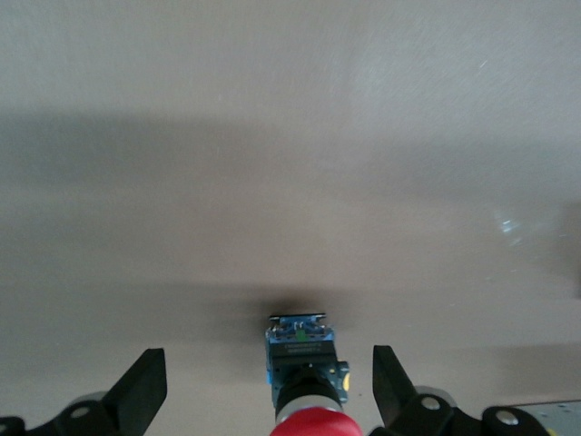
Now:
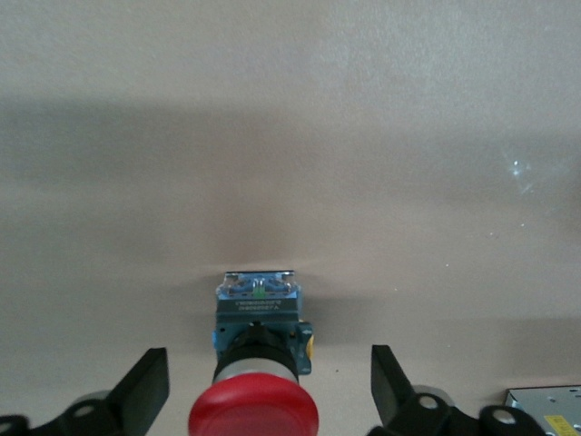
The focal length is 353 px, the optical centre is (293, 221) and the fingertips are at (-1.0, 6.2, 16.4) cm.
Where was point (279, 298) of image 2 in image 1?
[318, 340]
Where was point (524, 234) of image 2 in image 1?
[515, 278]
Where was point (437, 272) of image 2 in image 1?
[443, 311]
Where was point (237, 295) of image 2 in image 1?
[283, 338]
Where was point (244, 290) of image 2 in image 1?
[288, 333]
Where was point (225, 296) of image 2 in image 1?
[274, 339]
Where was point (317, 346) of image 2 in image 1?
[351, 379]
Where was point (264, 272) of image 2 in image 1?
[301, 316]
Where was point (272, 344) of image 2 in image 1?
[320, 382]
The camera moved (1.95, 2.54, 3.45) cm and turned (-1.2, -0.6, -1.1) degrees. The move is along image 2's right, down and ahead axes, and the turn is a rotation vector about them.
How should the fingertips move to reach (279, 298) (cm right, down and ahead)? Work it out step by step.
Match in image 1: (318, 340)
Lens distortion: small
With the camera's turn undone = (318, 340) rotated by (1.2, 0.6, 1.1) degrees = (319, 332)
Parallax in x = 319 - 279 = 40 px
Pixels from centre = 319 - 293 = 26 px
Depth = (focal length * move right - pixels from centre * move ahead) / parallax = (353 * 1.95 - 26 * 3.45) / 40 = (688.35 - 89.7) / 40 = 598.65 / 40 = 15.0 cm
Right of the camera = (x - centre x) * depth / focal length = (279 - 293) * 15.0 / 353 = -0.6 cm
Down from the camera = (y - centre y) * depth / focal length = (298 - 221) * 15.0 / 353 = 3.3 cm
From the fingertips = (right, down, depth) - fingertips = (-0.6, 3.3, 15.0) - (-1.0, 6.2, 16.4) = (0.4, -2.9, -1.4) cm
Is that point where the fingertips would close? no
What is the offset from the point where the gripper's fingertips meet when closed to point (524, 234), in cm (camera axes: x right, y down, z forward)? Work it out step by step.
Match in image 1: (515, 278)
Lens distortion: small
With the camera's turn undone = (515, 278) rotated by (1.2, 0.6, 1.1) degrees = (518, 275)
Parallax in y = 275 - 234 = 41 px
Pixels from centre = 275 - 221 = 54 px
Depth = (focal length * move down - pixels from centre * move ahead) / parallax = (353 * 2.54 - 54 * 3.45) / 41 = (896.62 - 186.3) / 41 = 710.32 / 41 = 17.3 cm
Right of the camera: about 11.5 cm
Down from the camera: about 0.6 cm
From the fingertips = (right, down, depth) - fingertips = (11.5, 0.6, 17.3) - (-1.0, 6.2, 16.4) = (12.5, -5.6, 0.9) cm
Is that point where the fingertips would close? no
